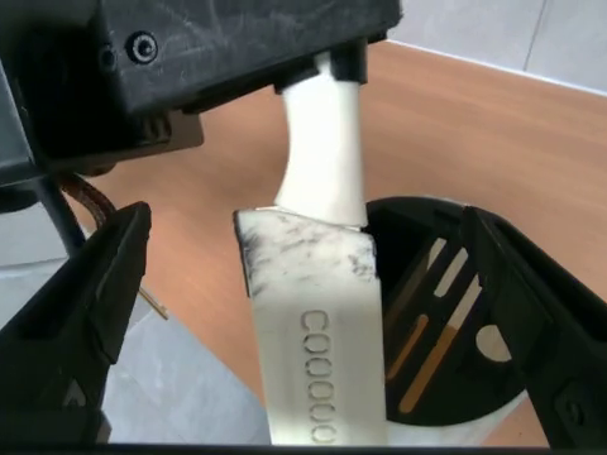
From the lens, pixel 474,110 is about 62.4 centimetres away.
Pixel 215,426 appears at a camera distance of 120.2 centimetres.
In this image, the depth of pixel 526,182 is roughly 52.8 centimetres.
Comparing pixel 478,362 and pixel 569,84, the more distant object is pixel 569,84.
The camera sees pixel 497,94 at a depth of 64.1 centimetres.
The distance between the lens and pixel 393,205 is 27.7 centimetres.
